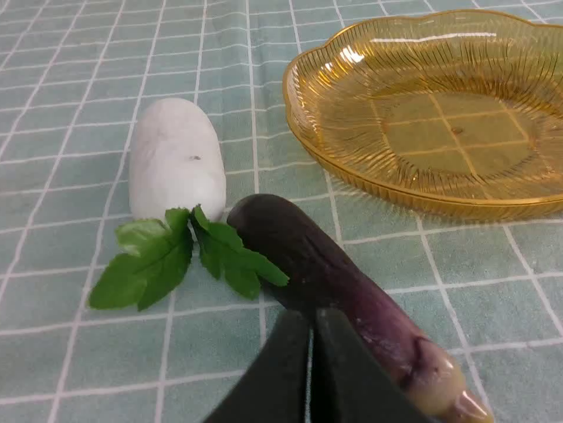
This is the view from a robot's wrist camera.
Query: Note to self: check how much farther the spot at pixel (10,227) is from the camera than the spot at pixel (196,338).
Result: 0.08 m.
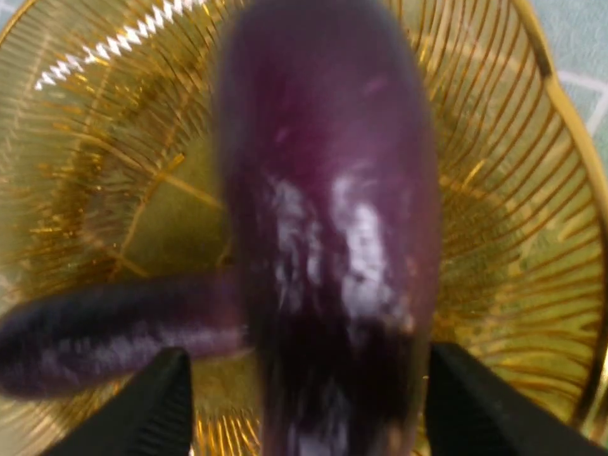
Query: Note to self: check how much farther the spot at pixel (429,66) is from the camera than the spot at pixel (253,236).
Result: 0.06 m.
